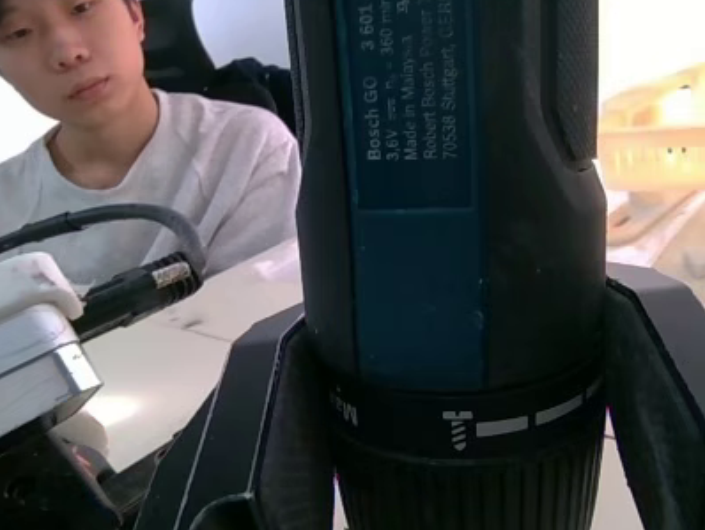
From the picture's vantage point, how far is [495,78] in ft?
0.213

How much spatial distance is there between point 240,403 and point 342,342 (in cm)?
1.4

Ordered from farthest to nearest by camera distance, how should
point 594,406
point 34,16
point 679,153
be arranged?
1. point 34,16
2. point 679,153
3. point 594,406

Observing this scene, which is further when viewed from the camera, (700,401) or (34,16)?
(34,16)

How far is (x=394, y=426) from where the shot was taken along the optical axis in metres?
0.080

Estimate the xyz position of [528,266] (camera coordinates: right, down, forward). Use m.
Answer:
(0.018, 0.000, 0.071)

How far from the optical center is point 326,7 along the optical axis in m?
0.067

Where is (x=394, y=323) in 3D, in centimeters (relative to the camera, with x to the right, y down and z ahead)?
(0.5, 0.6, 7.5)

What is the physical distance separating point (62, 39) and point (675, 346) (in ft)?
2.679

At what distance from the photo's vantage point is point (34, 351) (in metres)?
0.106

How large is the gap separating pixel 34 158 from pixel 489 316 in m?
0.905

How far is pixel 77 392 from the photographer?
0.109 meters

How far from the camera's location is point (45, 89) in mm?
788

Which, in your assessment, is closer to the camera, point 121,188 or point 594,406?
point 594,406

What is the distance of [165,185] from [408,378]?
85.5 cm

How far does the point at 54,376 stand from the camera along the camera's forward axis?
4.21 inches

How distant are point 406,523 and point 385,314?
0.029 meters

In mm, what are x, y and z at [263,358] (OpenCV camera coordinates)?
(-10, 11, 79)

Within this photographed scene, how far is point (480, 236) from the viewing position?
0.069 m

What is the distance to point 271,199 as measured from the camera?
92.7 centimetres

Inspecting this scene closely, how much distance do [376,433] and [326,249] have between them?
0.075ft

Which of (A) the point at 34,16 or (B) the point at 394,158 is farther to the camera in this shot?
(A) the point at 34,16

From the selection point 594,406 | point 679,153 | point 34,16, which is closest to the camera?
point 594,406
